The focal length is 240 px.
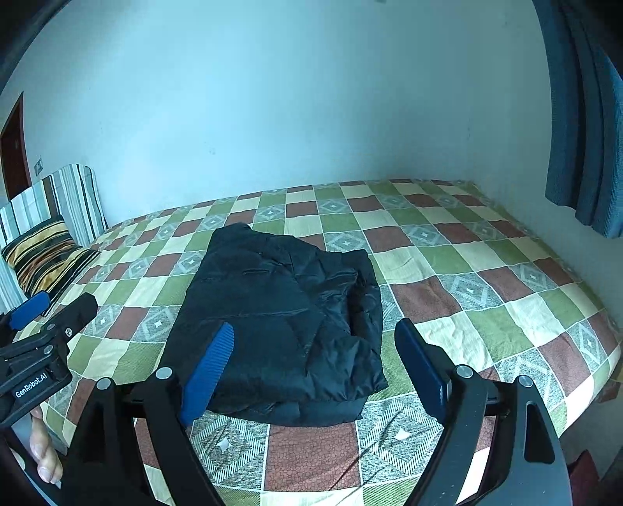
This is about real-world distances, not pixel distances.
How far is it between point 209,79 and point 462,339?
44.41 inches

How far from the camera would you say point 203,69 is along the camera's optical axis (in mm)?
652

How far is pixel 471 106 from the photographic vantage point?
27.97 inches

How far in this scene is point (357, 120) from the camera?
804mm

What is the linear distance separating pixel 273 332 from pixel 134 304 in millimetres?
423

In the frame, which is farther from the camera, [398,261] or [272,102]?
[272,102]

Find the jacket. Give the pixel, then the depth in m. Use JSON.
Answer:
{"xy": [280, 323], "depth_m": 0.252}

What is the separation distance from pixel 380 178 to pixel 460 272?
24.62 inches

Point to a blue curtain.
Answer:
[584, 117]

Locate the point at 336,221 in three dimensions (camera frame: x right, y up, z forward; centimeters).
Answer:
(6.0, 10.9, 65.2)

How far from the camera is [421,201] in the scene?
0.716m

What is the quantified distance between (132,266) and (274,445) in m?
0.664

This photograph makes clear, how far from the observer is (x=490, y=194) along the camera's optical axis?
0.750 metres

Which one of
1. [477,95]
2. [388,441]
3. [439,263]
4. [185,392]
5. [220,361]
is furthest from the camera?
[477,95]

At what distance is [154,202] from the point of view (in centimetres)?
94.3

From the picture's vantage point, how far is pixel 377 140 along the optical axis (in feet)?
2.766

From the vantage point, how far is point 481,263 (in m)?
0.430

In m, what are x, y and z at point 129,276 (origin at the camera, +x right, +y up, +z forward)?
(-0.534, -0.044, 0.532)

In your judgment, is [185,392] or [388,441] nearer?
[185,392]
